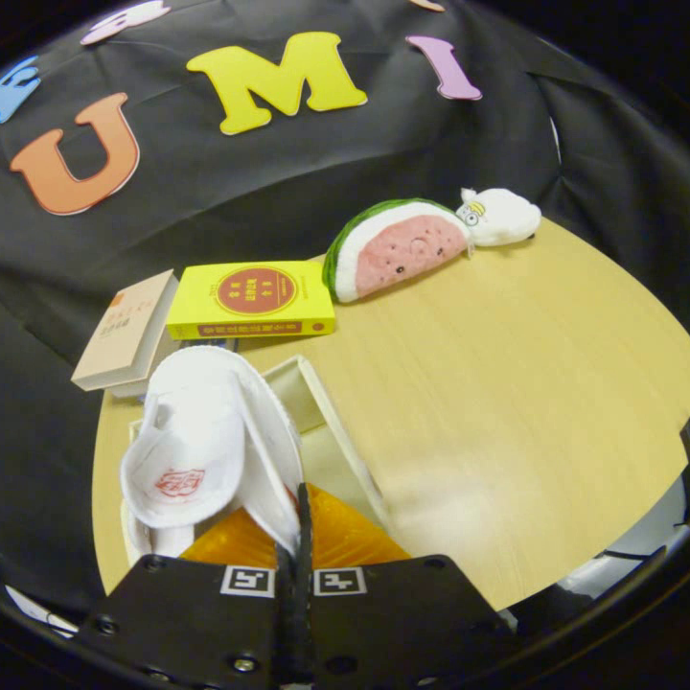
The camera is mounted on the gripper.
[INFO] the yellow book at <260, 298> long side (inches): 10.5
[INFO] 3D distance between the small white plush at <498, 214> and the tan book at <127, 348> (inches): 29.3
